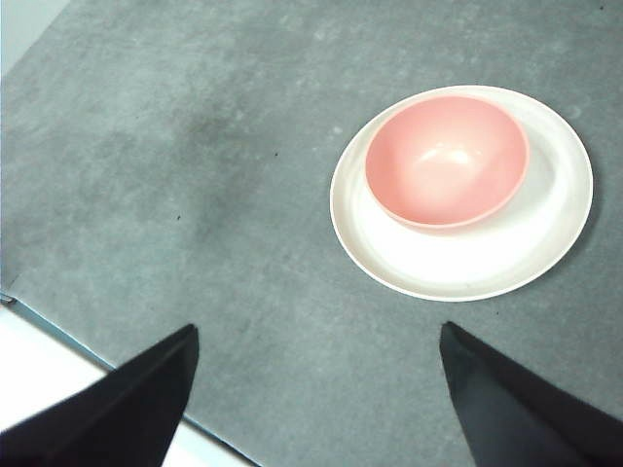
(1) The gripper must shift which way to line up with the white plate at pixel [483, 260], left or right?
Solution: Should be right.
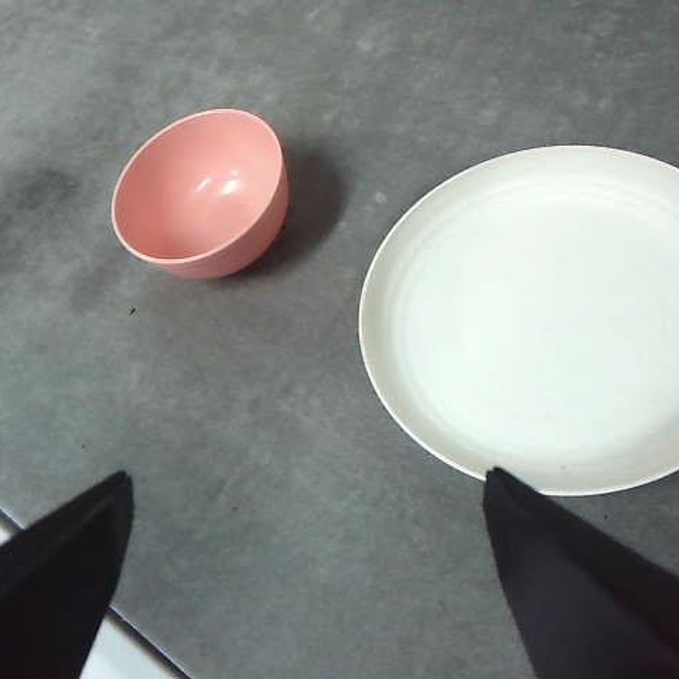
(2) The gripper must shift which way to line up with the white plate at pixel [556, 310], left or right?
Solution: Should be right.
